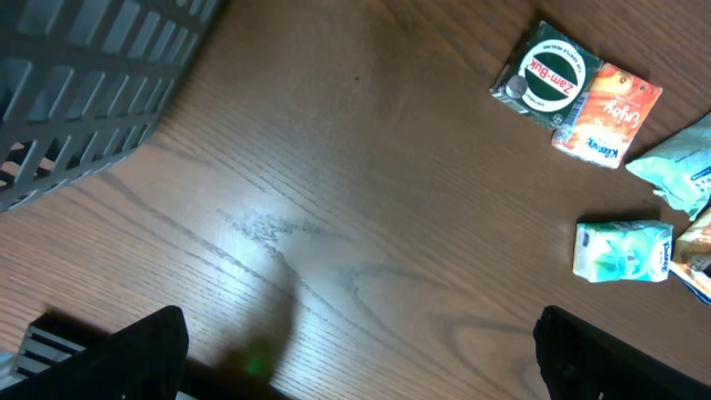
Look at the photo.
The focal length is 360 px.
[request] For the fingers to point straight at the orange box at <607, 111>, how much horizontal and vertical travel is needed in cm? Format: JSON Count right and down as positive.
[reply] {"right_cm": 20.3, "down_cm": -1.0}
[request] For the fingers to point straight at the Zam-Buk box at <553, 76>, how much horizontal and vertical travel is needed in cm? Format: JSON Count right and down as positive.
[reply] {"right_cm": 15.9, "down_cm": -3.5}
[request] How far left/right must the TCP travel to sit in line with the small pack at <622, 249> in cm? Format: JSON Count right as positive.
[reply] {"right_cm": 23.7}
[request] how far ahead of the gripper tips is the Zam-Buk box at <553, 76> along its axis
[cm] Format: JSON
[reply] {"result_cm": 23.4}
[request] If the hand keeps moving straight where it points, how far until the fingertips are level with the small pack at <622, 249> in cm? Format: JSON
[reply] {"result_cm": 19.7}
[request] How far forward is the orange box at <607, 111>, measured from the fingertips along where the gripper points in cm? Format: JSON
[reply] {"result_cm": 22.2}
